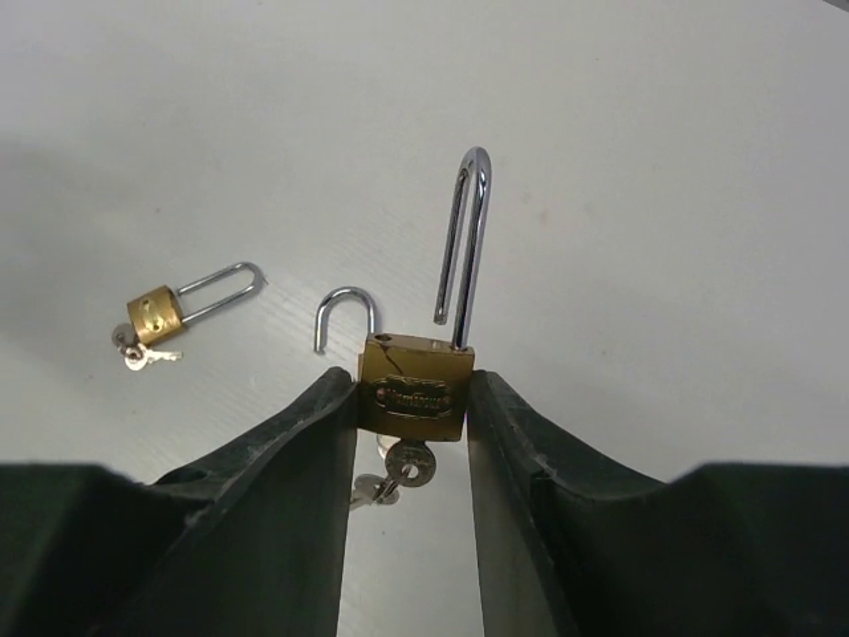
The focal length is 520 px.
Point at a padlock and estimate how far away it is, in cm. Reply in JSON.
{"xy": [157, 317], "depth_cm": 30.8}
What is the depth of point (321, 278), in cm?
32.4
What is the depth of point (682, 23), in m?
0.374
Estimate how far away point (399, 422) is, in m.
0.141
